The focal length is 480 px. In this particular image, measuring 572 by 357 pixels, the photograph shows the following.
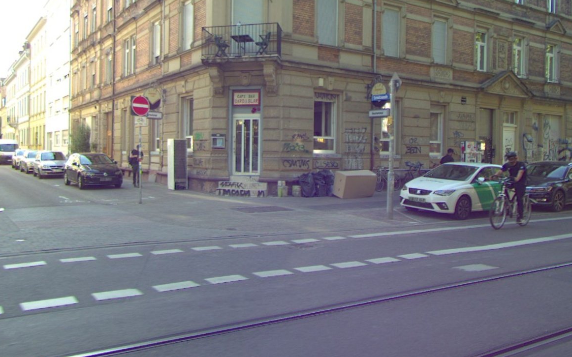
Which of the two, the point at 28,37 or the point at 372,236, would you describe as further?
the point at 28,37

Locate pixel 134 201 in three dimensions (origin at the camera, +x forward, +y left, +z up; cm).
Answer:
(1408, 454, -67)

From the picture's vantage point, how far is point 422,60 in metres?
22.2

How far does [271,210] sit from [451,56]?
14938mm

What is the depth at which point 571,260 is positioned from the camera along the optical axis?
7.53 meters

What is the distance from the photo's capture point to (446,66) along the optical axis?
23168 millimetres

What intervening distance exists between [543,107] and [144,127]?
2194 centimetres

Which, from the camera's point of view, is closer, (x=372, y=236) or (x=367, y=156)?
(x=372, y=236)

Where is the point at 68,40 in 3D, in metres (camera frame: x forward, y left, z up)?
(36.98, 17.66, 10.75)

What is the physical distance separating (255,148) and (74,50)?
72.8ft

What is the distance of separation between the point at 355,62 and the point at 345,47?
0.69m

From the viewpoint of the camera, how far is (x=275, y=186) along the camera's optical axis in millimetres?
17190

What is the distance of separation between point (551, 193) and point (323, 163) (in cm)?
733

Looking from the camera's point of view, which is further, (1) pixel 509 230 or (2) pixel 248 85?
(2) pixel 248 85

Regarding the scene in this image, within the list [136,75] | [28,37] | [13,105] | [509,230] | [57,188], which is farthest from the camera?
[13,105]

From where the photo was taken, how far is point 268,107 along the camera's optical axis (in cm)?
1739

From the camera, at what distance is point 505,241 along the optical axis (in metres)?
9.54

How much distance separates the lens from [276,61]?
56.3 feet

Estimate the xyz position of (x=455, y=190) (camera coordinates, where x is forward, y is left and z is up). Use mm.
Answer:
(13422, -4370, -286)

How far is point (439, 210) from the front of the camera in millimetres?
14285

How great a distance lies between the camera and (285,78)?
17.5 meters

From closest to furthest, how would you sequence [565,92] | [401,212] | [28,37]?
1. [401,212]
2. [565,92]
3. [28,37]

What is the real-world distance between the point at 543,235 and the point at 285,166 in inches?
362
